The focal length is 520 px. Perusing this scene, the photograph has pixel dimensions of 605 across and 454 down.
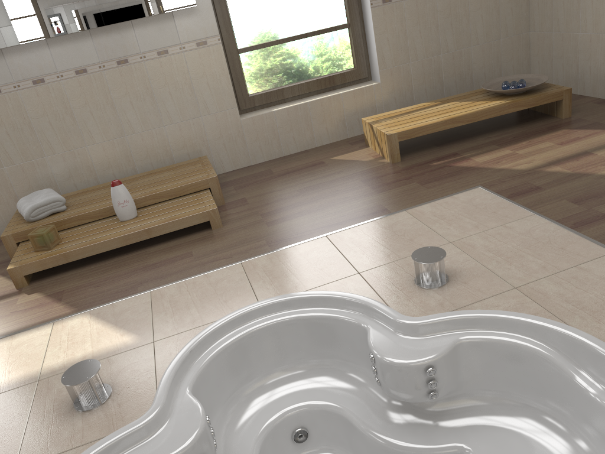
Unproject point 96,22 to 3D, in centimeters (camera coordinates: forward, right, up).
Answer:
(369, -146, 144)

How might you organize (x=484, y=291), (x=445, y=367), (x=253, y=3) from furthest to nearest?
(x=253, y=3), (x=484, y=291), (x=445, y=367)

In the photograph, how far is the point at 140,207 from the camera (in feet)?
11.8

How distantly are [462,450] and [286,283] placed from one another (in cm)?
107

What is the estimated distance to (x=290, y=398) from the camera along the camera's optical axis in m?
2.41

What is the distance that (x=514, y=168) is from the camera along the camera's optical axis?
10.8ft

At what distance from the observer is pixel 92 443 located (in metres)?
1.85

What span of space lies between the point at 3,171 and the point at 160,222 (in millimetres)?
1558

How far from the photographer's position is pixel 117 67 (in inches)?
154

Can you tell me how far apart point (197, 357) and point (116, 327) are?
53 centimetres

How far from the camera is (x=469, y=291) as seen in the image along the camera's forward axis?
2.22m

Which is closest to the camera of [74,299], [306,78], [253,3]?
[74,299]

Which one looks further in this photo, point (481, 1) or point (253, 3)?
point (481, 1)

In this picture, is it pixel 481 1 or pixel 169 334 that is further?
pixel 481 1

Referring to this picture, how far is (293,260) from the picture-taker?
2.78m

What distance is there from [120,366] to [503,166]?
2547mm

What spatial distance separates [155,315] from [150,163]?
1.99 metres

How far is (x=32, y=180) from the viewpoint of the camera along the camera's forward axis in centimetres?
401

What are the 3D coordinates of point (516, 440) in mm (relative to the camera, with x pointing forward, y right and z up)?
(1976, 806, -806)

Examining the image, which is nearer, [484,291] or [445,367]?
[445,367]

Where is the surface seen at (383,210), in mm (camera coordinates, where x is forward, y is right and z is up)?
(3117, 483, 97)

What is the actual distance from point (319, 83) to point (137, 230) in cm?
217

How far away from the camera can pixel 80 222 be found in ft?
11.5
